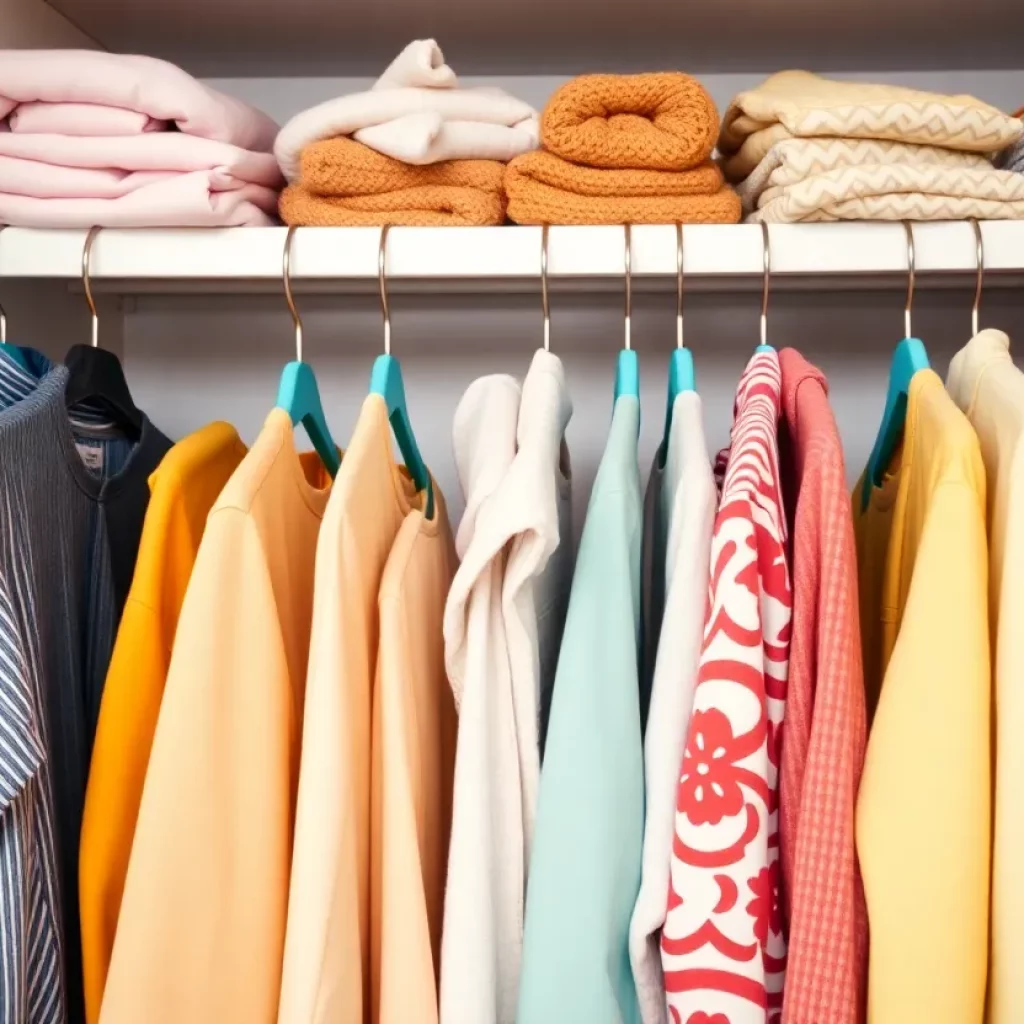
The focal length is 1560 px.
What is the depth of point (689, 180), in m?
1.48
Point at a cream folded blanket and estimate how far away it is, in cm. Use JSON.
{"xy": [416, 117], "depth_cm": 147.2}
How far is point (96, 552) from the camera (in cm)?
139.6
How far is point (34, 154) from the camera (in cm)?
146.9
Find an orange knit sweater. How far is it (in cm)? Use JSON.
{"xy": [390, 189], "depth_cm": 150.7}
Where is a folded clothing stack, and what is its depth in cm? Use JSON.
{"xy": [403, 150], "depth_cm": 146.7}
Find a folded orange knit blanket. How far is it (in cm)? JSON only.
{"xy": [615, 195], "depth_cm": 147.7}
